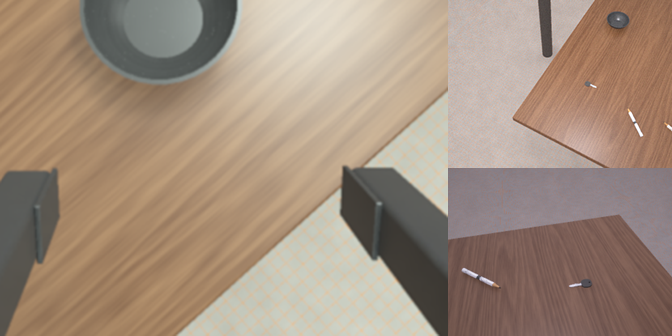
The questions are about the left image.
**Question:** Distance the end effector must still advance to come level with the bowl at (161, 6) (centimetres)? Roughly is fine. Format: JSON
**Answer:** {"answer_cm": 32}

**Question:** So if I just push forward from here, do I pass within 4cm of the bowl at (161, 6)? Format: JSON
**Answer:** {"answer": true}

